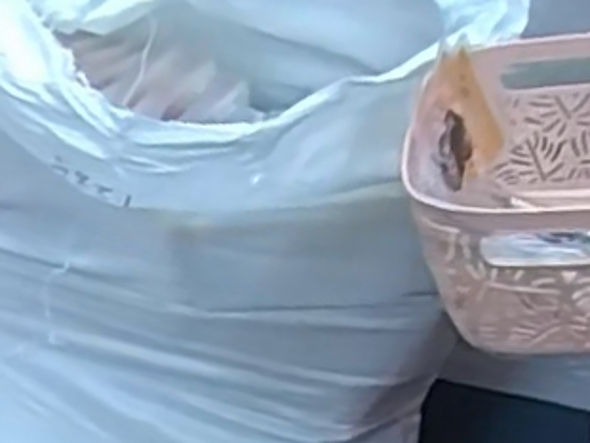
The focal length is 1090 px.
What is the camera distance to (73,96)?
757 mm

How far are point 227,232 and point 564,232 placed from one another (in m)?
0.407

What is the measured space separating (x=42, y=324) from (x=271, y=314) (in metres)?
0.247

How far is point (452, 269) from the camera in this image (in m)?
0.587

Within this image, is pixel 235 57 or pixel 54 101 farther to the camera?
pixel 235 57

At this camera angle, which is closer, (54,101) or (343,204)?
(54,101)

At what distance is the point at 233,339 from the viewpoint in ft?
3.352

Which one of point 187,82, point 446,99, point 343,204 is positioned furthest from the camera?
point 187,82

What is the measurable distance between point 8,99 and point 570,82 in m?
0.409

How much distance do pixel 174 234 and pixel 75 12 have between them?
0.202 meters

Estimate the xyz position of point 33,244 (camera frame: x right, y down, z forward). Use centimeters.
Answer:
(-24.7, 2.2, 103.0)

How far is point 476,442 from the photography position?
1.315 m

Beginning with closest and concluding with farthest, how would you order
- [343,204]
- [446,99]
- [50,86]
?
[446,99]
[50,86]
[343,204]

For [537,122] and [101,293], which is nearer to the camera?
[537,122]

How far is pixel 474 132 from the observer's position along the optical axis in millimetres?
735

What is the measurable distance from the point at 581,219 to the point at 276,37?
0.541m

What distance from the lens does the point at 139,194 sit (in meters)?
0.803

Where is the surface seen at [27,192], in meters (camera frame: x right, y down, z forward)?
(-0.242, -0.026, 0.990)

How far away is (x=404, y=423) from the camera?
1100 mm

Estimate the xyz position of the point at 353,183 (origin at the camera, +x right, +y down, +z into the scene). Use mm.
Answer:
(45, -30, 851)

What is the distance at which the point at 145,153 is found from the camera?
738 mm

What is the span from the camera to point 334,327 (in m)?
0.991

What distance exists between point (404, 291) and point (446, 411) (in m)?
0.399
